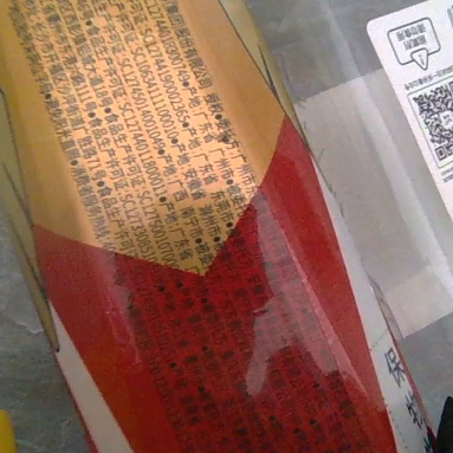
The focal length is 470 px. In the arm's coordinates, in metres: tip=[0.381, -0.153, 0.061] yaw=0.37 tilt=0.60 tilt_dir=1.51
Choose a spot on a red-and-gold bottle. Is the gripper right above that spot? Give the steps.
Red-and-gold bottle: at (187, 260)
Going straight down, the gripper lands at: (223, 421)
Offset right in the image: about -0.010 m
Offset up in the image: about 0.032 m
Image right, in the arm's axes = (cos(yaw), sin(yaw)) = (cos(0.37), sin(0.37)) = (0.932, 0.362)
Image up, in the arm's axes = (-sin(yaw), cos(yaw)) = (-0.362, 0.932)
Move = offset right * image right + offset up * image up = -0.010 * (0.932, 0.362) + 0.032 * (-0.362, 0.932) = (-0.021, 0.026) m
Target = tip + move = (0.381, -0.153) + (-0.021, 0.026) = (0.360, -0.127) m
Length of the move = sqrt((-0.021)^2 + 0.026^2) = 0.033 m
Lined up (within 0.02 m)? 0.033 >= 0.02, so no
